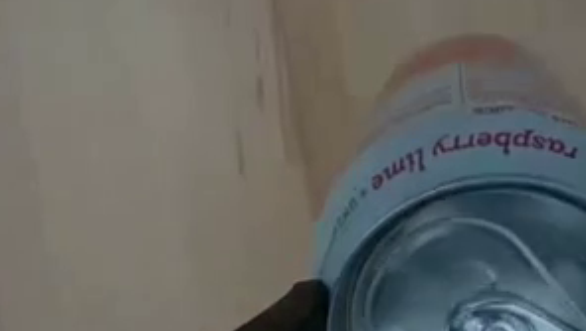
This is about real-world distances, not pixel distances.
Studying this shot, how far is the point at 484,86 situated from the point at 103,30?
0.160m

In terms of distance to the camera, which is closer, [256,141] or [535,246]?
[535,246]

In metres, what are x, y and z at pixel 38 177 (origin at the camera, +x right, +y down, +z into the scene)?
(-0.086, 0.005, 0.245)

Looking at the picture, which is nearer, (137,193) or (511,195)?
(511,195)

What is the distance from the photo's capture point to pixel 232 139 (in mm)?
232

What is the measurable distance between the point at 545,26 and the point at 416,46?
45 millimetres

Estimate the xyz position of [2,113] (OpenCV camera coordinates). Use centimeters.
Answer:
(-9.9, -1.7, 24.9)

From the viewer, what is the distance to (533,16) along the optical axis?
21.3 cm

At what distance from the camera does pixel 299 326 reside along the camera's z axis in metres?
0.090

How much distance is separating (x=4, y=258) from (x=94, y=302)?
0.115ft

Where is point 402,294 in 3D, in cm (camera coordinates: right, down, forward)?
(1.8, 2.1, 10.1)

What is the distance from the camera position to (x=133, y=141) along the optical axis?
9.40 inches

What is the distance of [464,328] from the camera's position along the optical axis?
9.7cm

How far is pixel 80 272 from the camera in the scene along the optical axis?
0.239 metres

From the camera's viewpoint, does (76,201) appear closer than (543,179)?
No

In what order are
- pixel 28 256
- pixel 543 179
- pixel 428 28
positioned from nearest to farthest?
pixel 543 179, pixel 428 28, pixel 28 256

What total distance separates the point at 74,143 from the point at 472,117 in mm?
173

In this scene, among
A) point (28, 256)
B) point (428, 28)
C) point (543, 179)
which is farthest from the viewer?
point (28, 256)

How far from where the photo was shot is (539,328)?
0.306 feet

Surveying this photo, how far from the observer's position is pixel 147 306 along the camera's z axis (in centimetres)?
23.4

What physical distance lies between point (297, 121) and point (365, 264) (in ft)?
0.425

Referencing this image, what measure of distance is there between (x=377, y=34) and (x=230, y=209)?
79mm

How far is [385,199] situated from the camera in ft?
0.331
